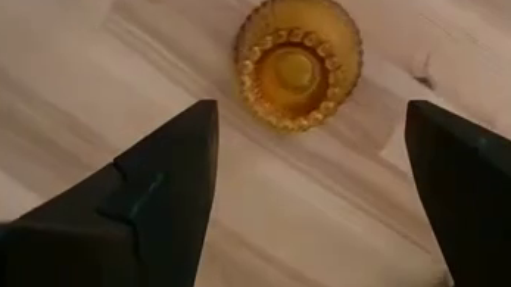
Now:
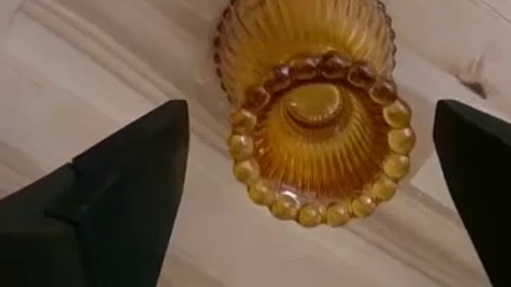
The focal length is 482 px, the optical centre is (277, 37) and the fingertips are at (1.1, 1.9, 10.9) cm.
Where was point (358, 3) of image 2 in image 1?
[332, 17]
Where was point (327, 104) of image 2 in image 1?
[305, 75]
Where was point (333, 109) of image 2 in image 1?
[308, 78]
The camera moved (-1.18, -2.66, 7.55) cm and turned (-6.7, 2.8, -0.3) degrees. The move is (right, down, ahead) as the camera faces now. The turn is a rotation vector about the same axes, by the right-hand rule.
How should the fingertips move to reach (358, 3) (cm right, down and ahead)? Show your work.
Same point in image 1: (332, 17)
Lens distortion: small
Corrected for the turn = (332, 17) rotated by (6.7, -2.8, 0.3) degrees = (309, -40)
Parallax in x = 309 - 358 = -49 px
Pixels from centre = 309 - 277 = 32 px
Depth = (focal length · move right - pixels from centre · move ahead) / parallax = (482 · (-1.18) - 32 · 7.55) / (-49) = (-568.76 - 241.6) / (-49) = -810.36 / (-49) = 16.5 cm
Right of the camera = (x - centre x) · depth / focal length = (358 - 277) · 16.5 / 482 = 2.8 cm
Down from the camera = (y - centre y) · depth / focal length = (3 - 37) · 16.5 / 482 = -1.2 cm
From the fingertips = (right, down, depth) - fingertips = (2.8, -1.2, 16.5) - (1.1, 1.9, 10.9) = (1.7, -3.1, 5.6) cm
Would the fingertips close on that exact spot? no
